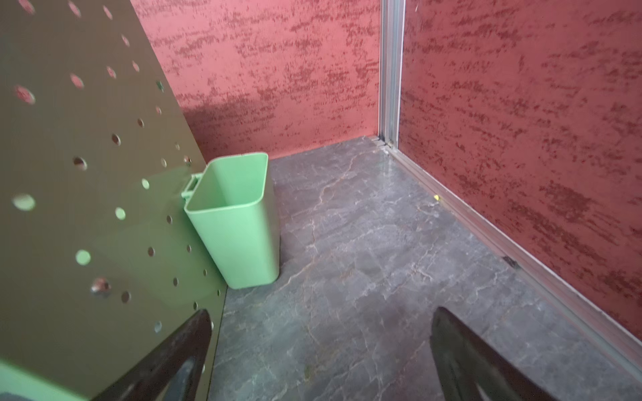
point column 112, row 22 depth value (centimetres) = 15.0
distance from camera to point column 183, row 266 (centimetres) = 17.0
real distance point column 170, row 110 to point column 241, row 209 (centimetres) = 11.1
point column 545, row 227 distance to camera (centimetres) = 25.1
